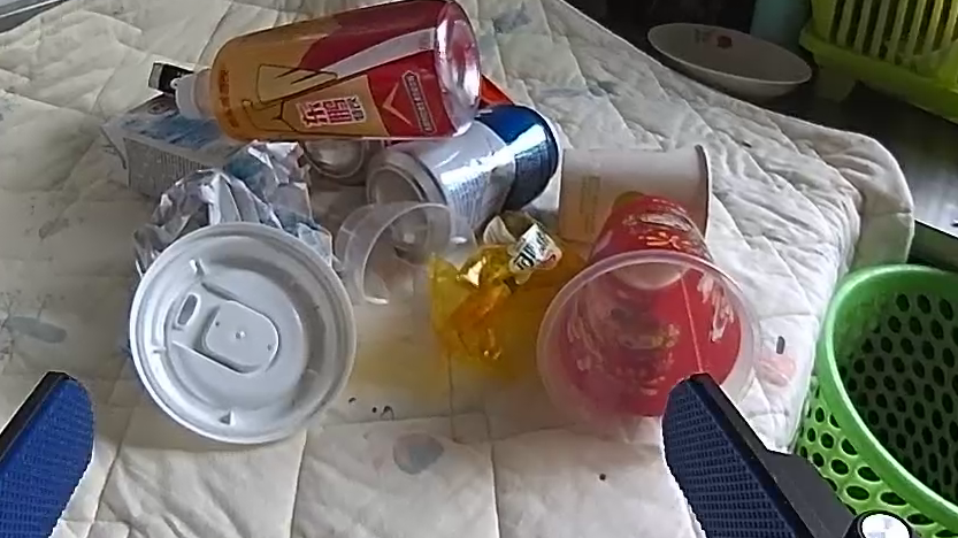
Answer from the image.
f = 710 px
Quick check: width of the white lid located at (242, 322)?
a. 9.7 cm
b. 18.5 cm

a

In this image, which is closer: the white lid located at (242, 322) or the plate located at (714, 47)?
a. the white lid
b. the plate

a

